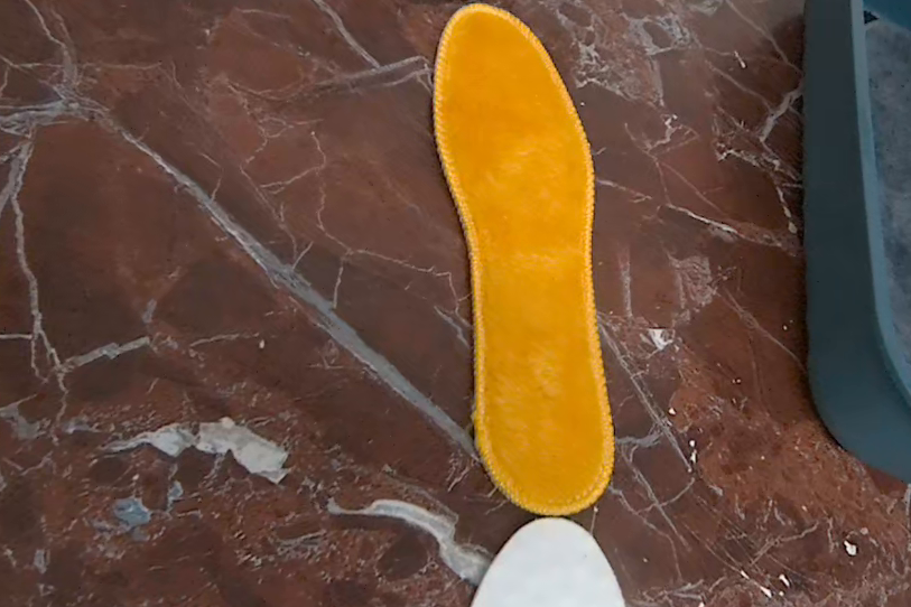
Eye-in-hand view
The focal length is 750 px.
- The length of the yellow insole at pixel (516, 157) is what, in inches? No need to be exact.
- 9 inches.
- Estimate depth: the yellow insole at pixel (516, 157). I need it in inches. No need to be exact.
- 14 inches.
